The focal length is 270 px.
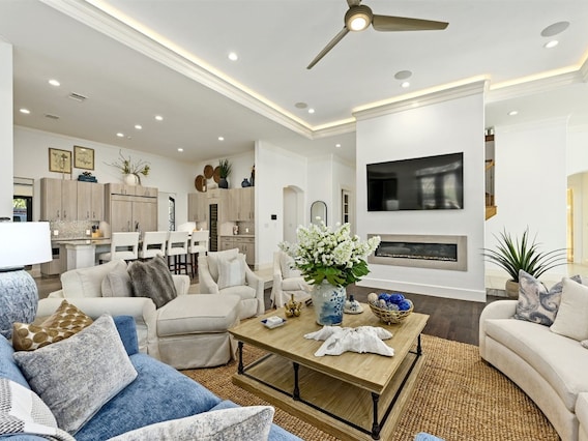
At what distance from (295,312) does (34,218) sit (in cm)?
662

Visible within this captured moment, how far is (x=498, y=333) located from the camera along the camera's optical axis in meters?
1.92

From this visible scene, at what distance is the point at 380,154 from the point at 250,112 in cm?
236

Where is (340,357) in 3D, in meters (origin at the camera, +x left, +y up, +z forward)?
(-0.27, -0.78, 1.51)

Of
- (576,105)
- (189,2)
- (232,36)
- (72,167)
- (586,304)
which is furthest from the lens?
(72,167)

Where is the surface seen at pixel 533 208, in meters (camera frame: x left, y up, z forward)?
(-4.38, 0.22, 4.66)

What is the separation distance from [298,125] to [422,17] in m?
3.09

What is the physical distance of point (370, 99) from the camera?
14.6 ft

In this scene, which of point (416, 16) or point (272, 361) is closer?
point (272, 361)

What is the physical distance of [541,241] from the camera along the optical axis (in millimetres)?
4605

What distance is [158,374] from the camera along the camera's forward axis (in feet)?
4.52

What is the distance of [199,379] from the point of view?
2.04 m

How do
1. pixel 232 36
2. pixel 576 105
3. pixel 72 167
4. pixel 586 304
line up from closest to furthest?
1. pixel 586 304
2. pixel 232 36
3. pixel 576 105
4. pixel 72 167

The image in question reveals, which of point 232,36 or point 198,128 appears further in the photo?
point 198,128

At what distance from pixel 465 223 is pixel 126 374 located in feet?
14.0

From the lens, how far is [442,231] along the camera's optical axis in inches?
160

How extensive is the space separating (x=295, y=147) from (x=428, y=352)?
537 centimetres

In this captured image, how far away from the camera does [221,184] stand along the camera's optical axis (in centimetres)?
752

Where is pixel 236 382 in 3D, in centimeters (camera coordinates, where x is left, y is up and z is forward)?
(39, -113, 191)

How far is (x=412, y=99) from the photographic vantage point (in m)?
4.24

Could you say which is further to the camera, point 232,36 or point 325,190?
point 325,190

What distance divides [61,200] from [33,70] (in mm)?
3302

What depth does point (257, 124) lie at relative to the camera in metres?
5.20
